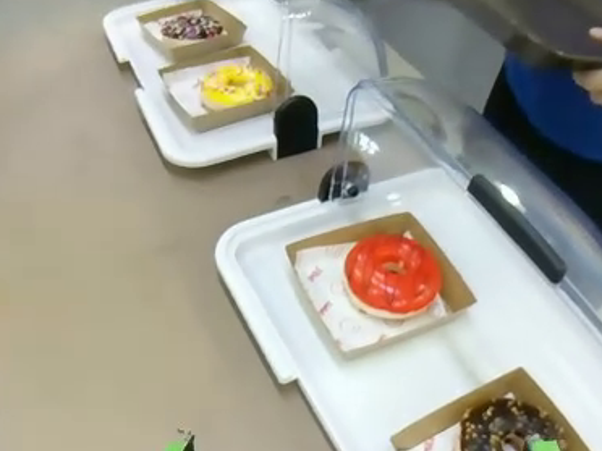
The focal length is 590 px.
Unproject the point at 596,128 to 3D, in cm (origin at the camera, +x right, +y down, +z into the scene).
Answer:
(38.9, -13.8, 70.6)

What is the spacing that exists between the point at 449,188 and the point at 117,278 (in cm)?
38.3

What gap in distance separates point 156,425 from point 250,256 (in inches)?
7.54

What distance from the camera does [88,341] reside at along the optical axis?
51.1 cm

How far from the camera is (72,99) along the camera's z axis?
2.568 ft

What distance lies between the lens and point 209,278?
0.569 metres

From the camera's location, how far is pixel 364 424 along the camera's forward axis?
461mm

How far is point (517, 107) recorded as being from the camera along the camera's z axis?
2.769 feet

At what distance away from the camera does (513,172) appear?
424 millimetres

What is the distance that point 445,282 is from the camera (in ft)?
1.792

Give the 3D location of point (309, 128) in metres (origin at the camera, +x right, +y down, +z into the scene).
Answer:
(0.010, -0.116, 0.691)

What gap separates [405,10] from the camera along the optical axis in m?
3.100

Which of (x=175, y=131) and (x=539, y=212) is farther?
(x=175, y=131)

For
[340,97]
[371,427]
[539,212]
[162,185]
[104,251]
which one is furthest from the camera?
[340,97]

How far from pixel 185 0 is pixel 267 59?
269 mm

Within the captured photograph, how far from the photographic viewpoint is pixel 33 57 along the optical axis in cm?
87.4

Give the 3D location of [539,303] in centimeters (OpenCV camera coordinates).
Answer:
(24.3, 7.6, 55.8)

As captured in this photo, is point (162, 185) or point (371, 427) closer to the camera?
point (371, 427)

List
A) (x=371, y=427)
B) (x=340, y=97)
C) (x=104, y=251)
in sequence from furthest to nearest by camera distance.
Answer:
(x=340, y=97), (x=104, y=251), (x=371, y=427)

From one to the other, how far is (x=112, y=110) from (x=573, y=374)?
0.652m

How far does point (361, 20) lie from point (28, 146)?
17.61 inches

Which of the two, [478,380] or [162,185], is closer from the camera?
[478,380]

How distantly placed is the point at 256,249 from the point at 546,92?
465 mm
